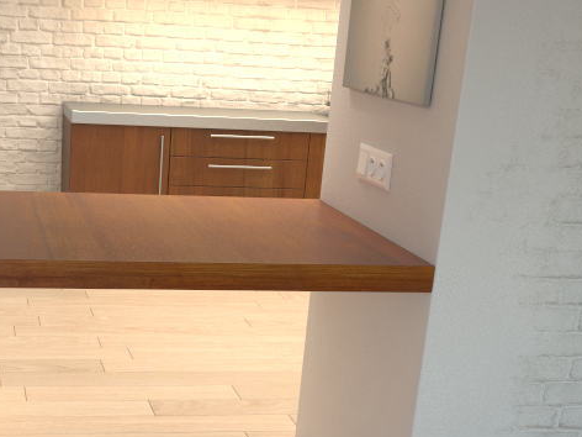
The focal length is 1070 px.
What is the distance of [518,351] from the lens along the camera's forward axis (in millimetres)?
3039

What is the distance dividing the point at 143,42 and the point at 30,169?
1.08 metres

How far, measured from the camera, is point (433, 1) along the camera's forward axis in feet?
9.73

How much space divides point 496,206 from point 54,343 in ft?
8.69

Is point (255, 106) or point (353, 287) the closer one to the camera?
point (353, 287)

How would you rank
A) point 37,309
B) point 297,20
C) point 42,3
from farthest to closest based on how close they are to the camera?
point 297,20
point 42,3
point 37,309

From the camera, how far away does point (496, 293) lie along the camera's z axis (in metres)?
2.98

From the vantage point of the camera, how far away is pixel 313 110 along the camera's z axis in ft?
24.4

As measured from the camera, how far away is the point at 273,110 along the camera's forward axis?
7310mm

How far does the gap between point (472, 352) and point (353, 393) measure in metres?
0.57

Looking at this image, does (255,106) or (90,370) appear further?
(255,106)

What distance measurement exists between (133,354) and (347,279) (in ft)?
7.38

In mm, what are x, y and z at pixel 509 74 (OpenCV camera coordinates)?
(540, -348, 2867)

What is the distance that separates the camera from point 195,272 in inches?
107

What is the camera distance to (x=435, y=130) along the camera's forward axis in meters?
2.96

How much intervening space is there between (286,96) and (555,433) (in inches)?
178

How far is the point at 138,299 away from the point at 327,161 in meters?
2.35

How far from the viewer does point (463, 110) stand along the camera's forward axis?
2.85 meters

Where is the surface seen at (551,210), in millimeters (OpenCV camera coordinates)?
(682, -12, 2980)

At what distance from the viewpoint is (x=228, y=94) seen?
7.25 meters

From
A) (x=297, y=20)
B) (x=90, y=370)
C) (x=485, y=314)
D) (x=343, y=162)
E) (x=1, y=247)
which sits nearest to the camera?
(x=1, y=247)

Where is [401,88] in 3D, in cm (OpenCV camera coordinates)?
(30, -35, 314)
